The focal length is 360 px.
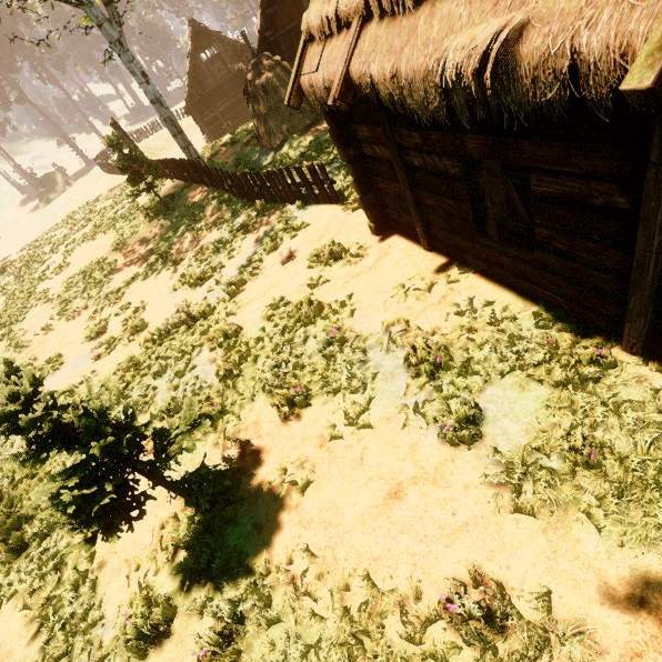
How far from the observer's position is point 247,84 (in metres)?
15.6

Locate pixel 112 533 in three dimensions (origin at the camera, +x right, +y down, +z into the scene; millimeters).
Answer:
(-2449, 2275, 3908)

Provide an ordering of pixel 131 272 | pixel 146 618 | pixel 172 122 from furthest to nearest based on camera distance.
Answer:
pixel 172 122 → pixel 131 272 → pixel 146 618

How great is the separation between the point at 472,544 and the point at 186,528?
13.8 ft

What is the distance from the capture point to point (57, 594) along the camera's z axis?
18.5 ft

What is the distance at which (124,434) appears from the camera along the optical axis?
3.84 metres

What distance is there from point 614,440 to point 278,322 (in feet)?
20.0

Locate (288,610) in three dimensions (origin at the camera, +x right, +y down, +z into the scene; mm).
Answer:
(-509, 3310, 4136)

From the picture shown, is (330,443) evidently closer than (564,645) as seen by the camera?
No

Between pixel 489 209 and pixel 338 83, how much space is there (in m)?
2.77

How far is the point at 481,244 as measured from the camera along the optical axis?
5.76 metres

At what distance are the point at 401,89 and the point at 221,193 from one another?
13.2 meters

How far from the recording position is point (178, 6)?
67.0 metres

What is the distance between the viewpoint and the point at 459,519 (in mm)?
3998

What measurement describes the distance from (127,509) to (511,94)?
19.1 ft

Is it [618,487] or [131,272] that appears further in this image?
[131,272]

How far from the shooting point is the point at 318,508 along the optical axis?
190 inches

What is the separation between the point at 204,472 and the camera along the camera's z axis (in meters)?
4.80

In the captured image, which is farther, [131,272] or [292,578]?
[131,272]

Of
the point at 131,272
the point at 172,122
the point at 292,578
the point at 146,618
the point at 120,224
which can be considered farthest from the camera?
the point at 120,224

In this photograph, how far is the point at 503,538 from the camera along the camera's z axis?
3711 mm

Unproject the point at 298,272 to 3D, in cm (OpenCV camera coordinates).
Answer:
(-85, -150, 921)

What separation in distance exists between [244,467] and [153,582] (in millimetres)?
2005
